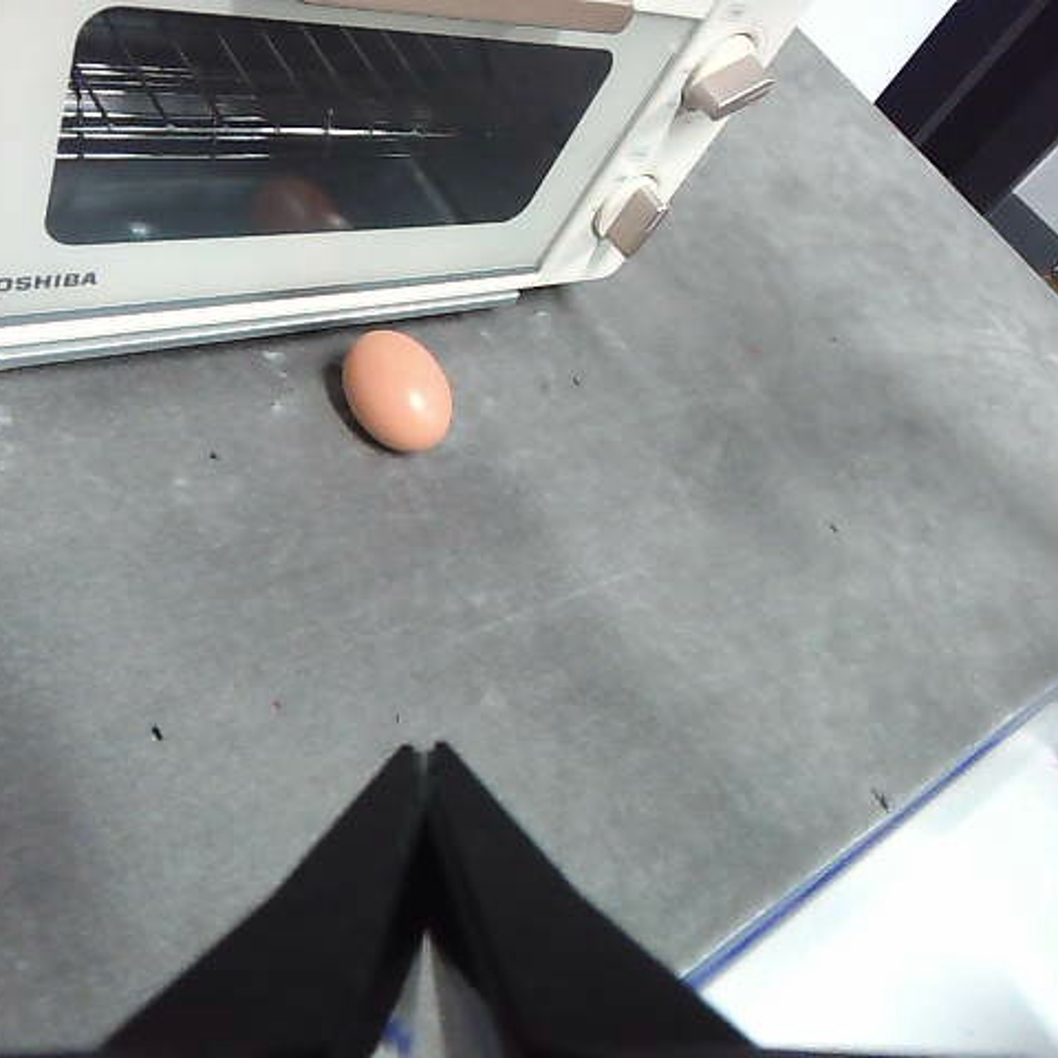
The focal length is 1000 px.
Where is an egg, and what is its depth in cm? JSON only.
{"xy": [393, 375], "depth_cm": 42.8}
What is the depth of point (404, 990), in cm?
9.9
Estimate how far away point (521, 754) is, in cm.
38.6
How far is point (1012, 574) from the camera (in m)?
0.608
